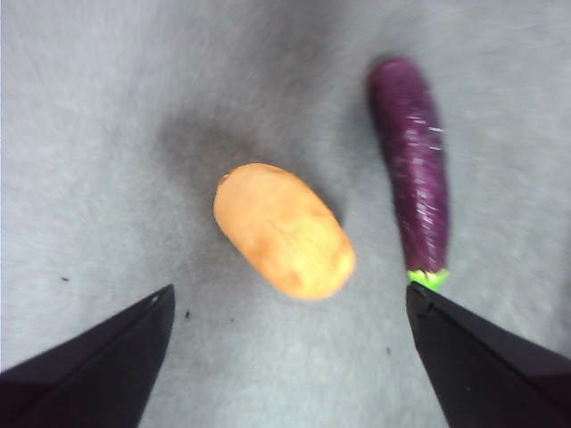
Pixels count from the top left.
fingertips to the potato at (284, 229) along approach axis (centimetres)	9
